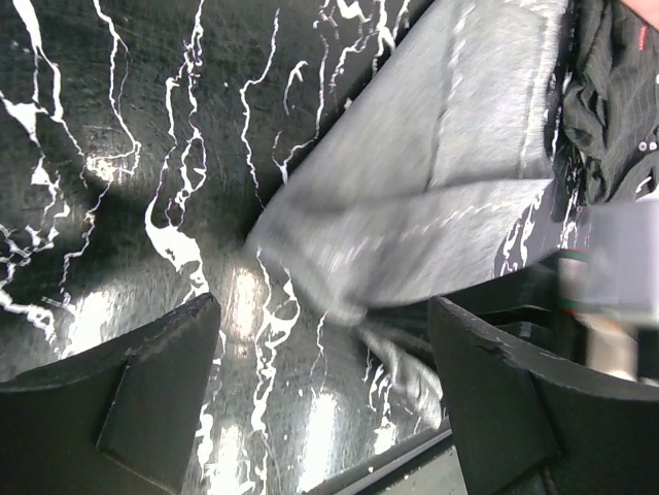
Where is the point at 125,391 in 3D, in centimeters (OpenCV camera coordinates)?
(-4.0, 2.7, 7.8)

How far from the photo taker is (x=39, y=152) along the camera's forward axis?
0.450 feet

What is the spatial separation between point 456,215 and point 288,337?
6.41 inches

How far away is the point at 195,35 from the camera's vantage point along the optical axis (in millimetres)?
163

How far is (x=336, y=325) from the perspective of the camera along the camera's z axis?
10.30 inches

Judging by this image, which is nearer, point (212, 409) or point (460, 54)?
point (212, 409)

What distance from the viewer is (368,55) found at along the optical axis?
22.7 cm

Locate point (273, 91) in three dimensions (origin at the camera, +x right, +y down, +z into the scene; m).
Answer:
(-0.028, -0.077, 0.192)

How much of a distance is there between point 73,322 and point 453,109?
0.253 metres

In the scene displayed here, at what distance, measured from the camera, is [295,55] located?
196mm

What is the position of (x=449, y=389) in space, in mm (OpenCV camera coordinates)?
(36, 42, 123)

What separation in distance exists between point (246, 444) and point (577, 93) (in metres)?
0.466

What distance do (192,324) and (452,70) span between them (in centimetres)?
23.8

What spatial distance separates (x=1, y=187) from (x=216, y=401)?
0.137 m

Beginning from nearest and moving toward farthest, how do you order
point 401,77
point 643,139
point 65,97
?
point 65,97
point 401,77
point 643,139

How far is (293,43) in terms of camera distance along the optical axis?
194 millimetres

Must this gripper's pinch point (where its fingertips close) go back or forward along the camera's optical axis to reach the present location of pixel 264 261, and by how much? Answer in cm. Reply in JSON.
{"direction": "forward", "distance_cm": 6.3}

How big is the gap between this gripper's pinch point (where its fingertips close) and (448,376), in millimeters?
50

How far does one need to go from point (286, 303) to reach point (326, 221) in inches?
2.07

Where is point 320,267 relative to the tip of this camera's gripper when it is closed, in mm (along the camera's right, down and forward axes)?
(-4, -10, 89)

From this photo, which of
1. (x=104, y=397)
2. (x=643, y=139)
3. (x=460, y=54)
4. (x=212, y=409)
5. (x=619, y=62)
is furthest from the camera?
(x=643, y=139)

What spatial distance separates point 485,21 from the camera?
0.280m

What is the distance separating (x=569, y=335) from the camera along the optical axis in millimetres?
169

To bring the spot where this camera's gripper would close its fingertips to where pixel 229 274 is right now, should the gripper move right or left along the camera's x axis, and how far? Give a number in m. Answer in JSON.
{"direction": "left", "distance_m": 0.049}

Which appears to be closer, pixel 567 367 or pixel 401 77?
pixel 567 367

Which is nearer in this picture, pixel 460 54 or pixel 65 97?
pixel 65 97

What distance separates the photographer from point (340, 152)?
0.746 feet
